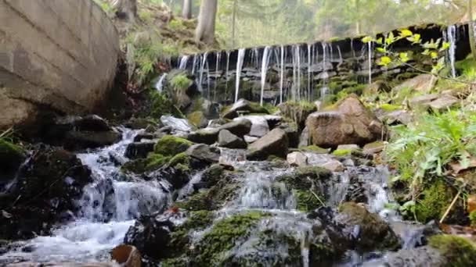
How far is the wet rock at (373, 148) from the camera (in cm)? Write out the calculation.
Edge pixels: (362, 151), (384, 144)
Real size ~ 33.8 cm
Apparent size = sqrt((384 - 362)**2 + (151 - 144)**2) = 23 px
Focal length ~ 370 px
Depth = focal length * real size / apparent size = 370 * 33.8 / 23 = 543.7 cm
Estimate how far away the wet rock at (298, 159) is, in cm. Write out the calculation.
Edge pixels: (286, 158), (307, 158)
Real size ~ 27.2 cm
Apparent size = 307 - 286 = 21 px
Depth = focal length * real size / apparent size = 370 * 27.2 / 21 = 479.2 cm
